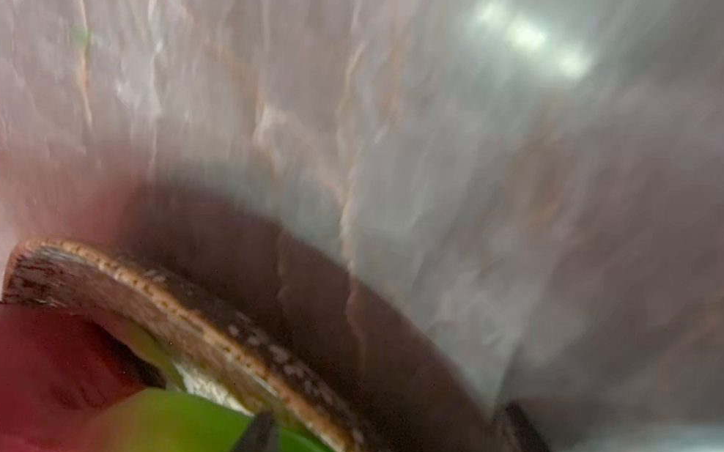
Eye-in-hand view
[request] Tell me the distance from the camera to the point at [14, 111].
A: 540 millimetres
B: 174 millimetres
C: 952 millimetres
D: 307 millimetres
[reply] B
[request] So how far away from us is the point at [589, 198] in this picture?
A: 35 millimetres
B: 18 millimetres
C: 65 millimetres
[reply] C
[request] So how far is the point at [451, 390] from the point at [492, 12]?
A: 178 millimetres
B: 69 millimetres
C: 111 millimetres
[reply] B
[request] Can you tell how far the point at [451, 390] is from the camera?
A: 457 millimetres
B: 216 millimetres
C: 48 millimetres
D: 102 millimetres
[reply] D
[request] how far between the point at [565, 180] and the point at [589, 198]
[reply] 4 millimetres.
